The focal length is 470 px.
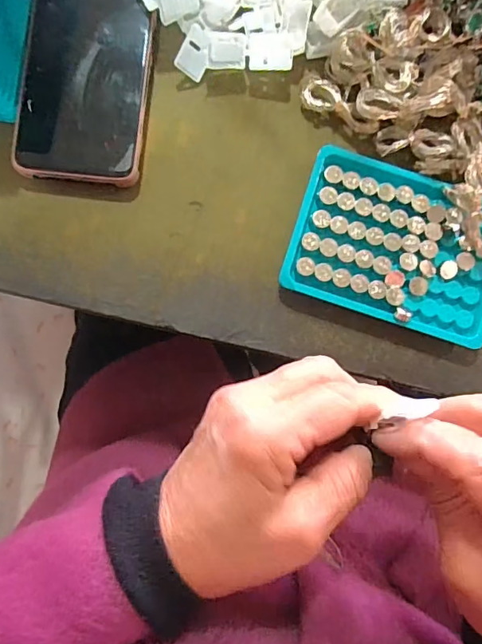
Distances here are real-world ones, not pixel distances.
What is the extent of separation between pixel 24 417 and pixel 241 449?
91.3cm

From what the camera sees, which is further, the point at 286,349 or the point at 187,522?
the point at 286,349

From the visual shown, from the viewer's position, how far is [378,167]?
0.30 metres

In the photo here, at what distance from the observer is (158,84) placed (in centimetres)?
32.1

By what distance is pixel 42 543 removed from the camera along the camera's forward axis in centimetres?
21.4

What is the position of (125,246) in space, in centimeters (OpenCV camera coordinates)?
(-7.4, -4.8, 30.6)

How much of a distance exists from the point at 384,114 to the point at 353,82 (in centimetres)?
3.3

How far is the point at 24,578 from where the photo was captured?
20.4cm

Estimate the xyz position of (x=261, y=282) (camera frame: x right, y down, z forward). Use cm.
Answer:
(1.3, -2.5, 30.5)

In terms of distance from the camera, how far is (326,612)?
0.24m

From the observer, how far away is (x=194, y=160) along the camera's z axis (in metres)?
0.32

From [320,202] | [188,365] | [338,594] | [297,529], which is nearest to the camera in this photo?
[297,529]

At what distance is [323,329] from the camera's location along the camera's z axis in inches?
11.97

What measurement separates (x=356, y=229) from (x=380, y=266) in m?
0.03

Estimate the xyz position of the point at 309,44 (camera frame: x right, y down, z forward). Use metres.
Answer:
(0.045, -0.182, 0.324)

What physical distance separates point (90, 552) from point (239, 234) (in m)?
0.20

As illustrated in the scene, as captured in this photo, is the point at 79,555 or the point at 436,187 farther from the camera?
the point at 436,187

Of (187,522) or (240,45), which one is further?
(240,45)

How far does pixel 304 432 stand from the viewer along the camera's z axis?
0.19 metres

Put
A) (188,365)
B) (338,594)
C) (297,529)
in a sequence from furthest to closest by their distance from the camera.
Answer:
(188,365) → (338,594) → (297,529)

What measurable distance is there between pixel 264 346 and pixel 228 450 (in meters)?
0.12

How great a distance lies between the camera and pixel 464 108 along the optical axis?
303 mm
